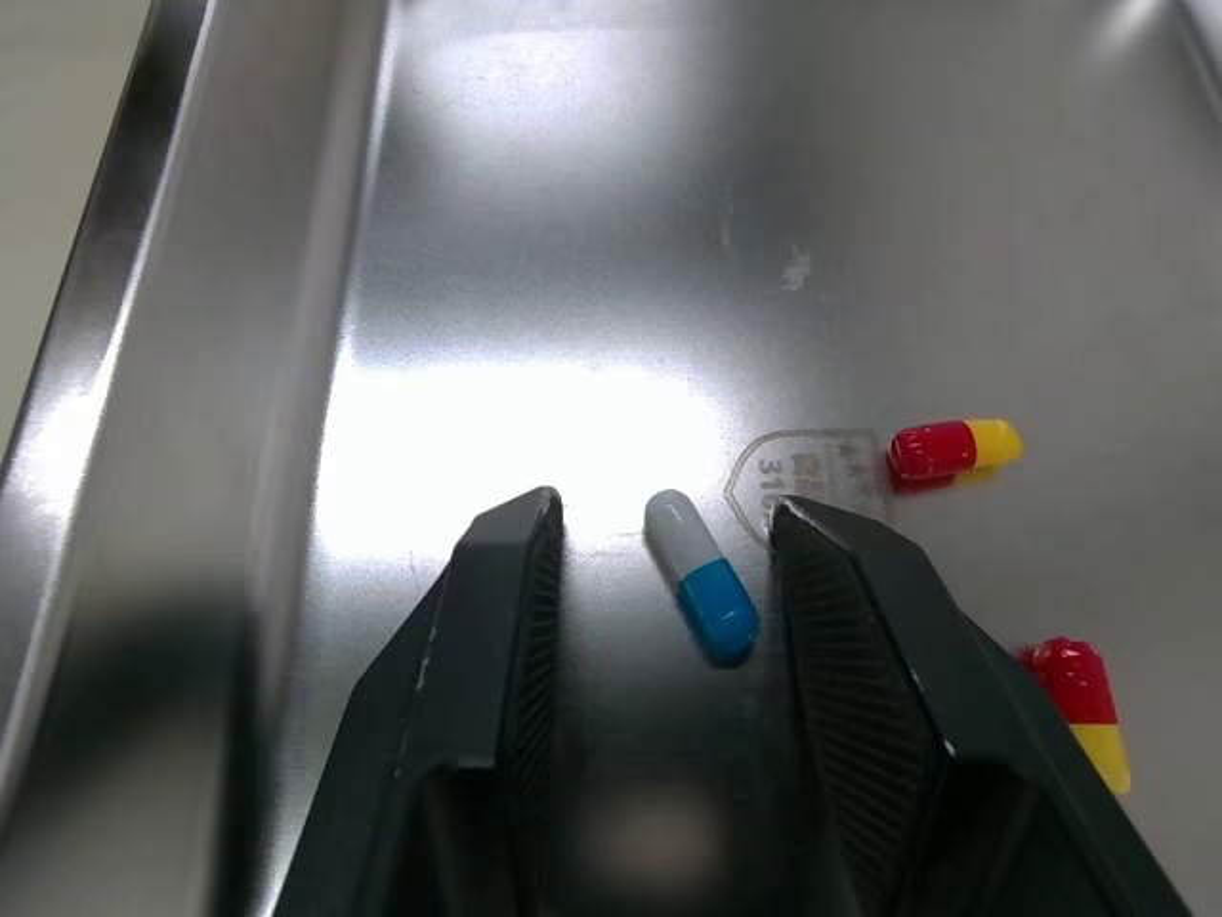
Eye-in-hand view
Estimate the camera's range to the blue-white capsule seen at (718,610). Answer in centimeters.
About 9.7 centimeters

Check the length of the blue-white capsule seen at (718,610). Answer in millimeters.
About 25 millimeters

